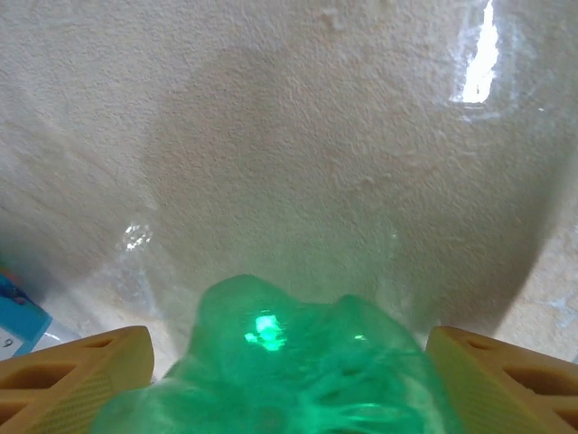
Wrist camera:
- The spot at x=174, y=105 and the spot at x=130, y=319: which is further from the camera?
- The spot at x=130, y=319
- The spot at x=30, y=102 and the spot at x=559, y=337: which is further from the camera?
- The spot at x=559, y=337
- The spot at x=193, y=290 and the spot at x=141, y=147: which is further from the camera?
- The spot at x=193, y=290
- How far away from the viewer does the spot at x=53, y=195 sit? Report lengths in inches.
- 3.3 inches
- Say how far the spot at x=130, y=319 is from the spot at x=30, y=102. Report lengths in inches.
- 2.7 inches
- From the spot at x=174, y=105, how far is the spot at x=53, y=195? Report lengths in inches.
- 1.6 inches
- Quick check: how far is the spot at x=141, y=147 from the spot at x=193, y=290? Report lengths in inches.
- 1.7 inches
